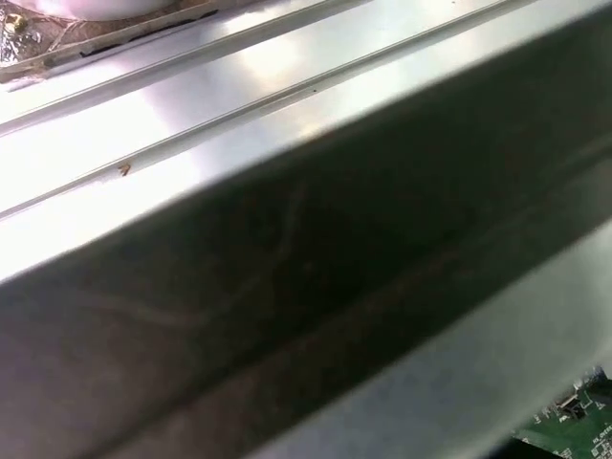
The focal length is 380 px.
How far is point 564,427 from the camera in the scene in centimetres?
18.3

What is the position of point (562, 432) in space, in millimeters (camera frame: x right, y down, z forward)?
(126, 97, 183)

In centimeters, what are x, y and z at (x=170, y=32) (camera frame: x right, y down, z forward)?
(-7.2, -10.7, 20.0)

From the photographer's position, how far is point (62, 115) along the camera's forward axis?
184mm

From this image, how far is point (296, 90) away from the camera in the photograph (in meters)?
0.211

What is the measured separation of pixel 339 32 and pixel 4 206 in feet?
0.642

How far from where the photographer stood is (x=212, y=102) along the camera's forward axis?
0.199m

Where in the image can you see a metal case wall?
(288, 269)

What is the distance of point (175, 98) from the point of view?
0.195m

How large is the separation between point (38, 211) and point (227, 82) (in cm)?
11.3

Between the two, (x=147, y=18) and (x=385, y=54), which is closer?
(x=147, y=18)

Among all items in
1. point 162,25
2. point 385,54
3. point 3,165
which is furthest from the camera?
point 385,54

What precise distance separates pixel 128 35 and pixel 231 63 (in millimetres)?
54

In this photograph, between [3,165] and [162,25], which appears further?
[162,25]

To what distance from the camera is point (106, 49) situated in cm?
19.3

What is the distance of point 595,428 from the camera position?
186mm

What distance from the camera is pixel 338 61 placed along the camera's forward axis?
216mm

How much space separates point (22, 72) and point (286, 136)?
0.132m
